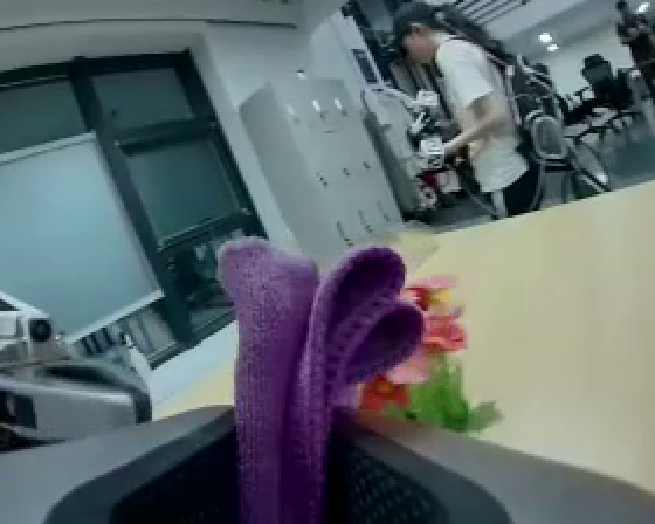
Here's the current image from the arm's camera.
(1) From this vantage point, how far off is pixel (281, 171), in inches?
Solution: 100.0 in
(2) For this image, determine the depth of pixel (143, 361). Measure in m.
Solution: 2.017 m
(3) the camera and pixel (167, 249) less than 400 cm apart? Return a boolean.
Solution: true
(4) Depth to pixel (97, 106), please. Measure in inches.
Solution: 81.8 in
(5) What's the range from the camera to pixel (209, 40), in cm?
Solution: 247.2 cm
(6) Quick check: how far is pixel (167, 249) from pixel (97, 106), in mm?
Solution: 1177 mm
